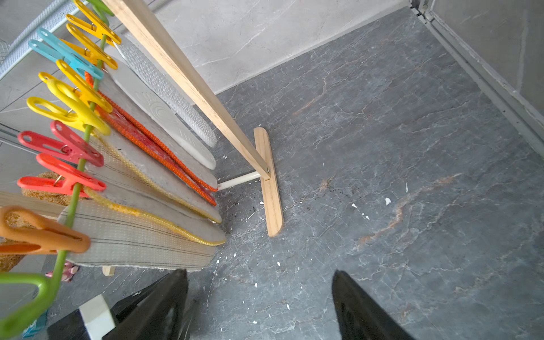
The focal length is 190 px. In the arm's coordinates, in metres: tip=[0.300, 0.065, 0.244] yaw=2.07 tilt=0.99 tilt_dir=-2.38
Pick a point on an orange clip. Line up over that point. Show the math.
Orange clip: at (51, 237)
Spot straight below the gripper: (319, 278)
Error right in the image ≈ -0.141 m
Error up in the image ≈ 0.021 m
Image right, in the arm's axes = (cos(yaw), sin(yaw)) = (cos(2.07), sin(2.07)) = (-0.479, 0.878)
Image up, in the arm's axes = (-sin(yaw), cos(yaw)) = (-0.878, -0.479)
Move = error right * image right + error up * image up = -0.141 * (-0.479, 0.878) + 0.021 * (-0.878, -0.479) = (0.049, -0.134) m
New position = tip + move = (0.300, 0.065) + (0.049, -0.134) = (0.349, -0.069) m
Length of the move = sqrt(0.049^2 + (-0.134)^2) = 0.143 m
Lined up before moving (within 0.02 m)? 0.143 >= 0.02, so no
